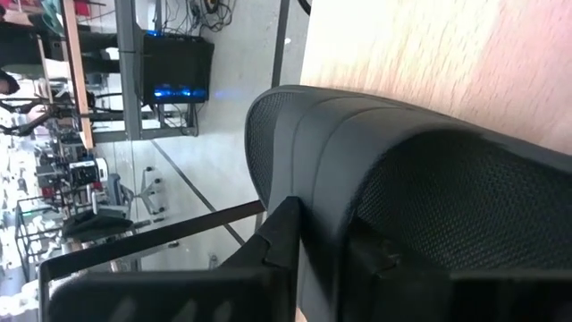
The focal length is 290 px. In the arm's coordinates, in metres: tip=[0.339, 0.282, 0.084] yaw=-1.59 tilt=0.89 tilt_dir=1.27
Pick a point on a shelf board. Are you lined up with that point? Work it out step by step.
Shelf board: pixel (447, 54)
Where the gripper would land if lowered vertically: (376, 196)
Offset right in the picture ≈ 0.029 m
Offset up in the picture ≈ 0.058 m
Picture right, in the arm's axes = (cos(yaw), sin(yaw)) = (cos(-1.59), sin(-1.59)) = (-0.019, -1.000)
Picture up, in the arm's axes = (-sin(yaw), cos(yaw)) = (1.000, -0.019)
Move = offset right · picture right + offset up · picture up = 0.029 · (-0.019, -1.000) + 0.058 · (1.000, -0.019) = (0.057, -0.030) m
New position = tip + move = (0.339, 0.282) + (0.057, -0.030) = (0.396, 0.252) m
Distance to move = √(0.057² + (-0.030)²) = 0.064 m
Lined up (within 0.02 m)? 0.064 ≥ 0.02, so no
